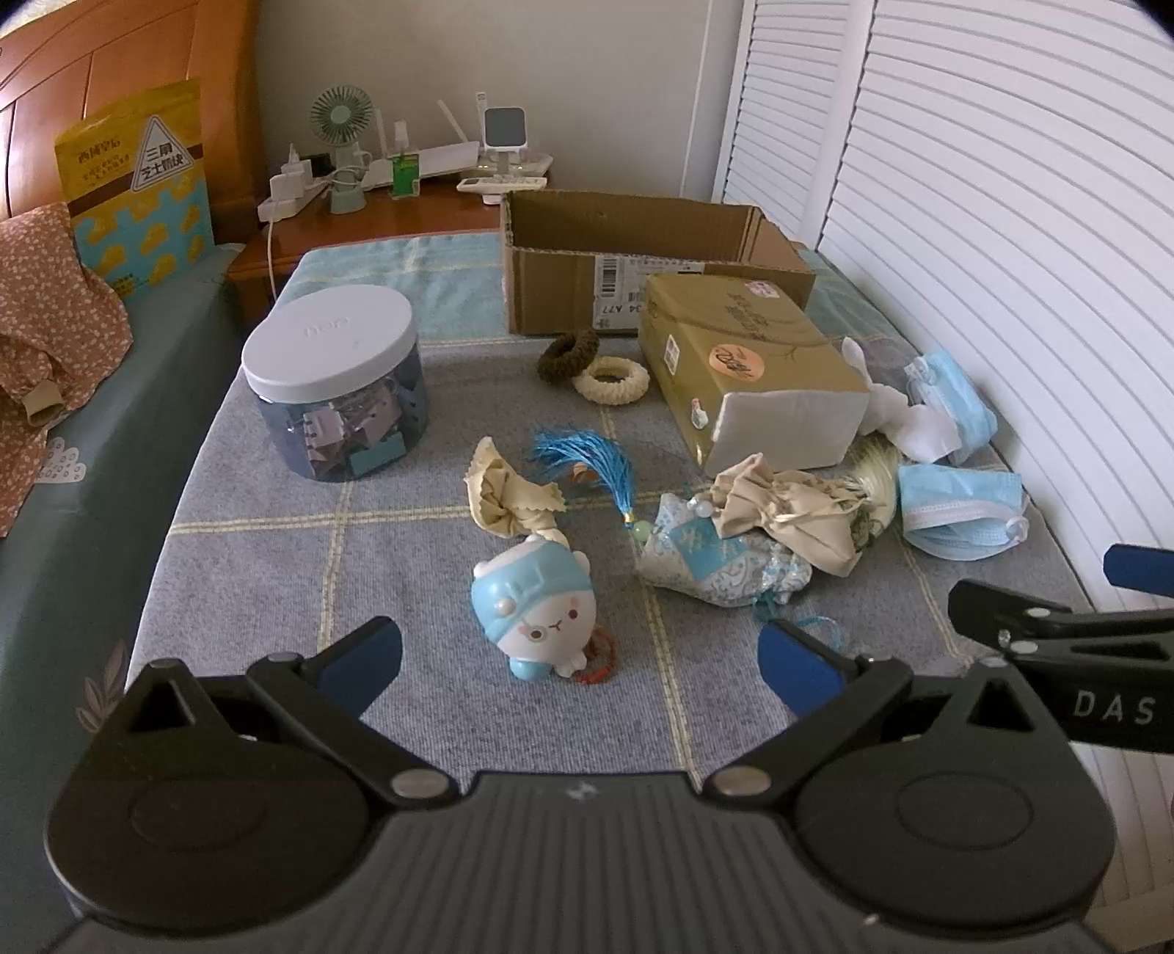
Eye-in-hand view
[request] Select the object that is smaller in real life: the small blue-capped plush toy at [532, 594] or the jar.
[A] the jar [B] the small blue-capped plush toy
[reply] B
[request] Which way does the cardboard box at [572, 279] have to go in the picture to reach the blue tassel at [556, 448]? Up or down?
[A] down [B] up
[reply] A
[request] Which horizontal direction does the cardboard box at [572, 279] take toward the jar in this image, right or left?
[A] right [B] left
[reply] B
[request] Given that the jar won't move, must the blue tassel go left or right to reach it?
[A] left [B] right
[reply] A
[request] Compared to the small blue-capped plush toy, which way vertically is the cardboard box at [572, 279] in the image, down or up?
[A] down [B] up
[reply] B
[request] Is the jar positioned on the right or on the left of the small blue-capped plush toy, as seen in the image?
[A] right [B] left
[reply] B
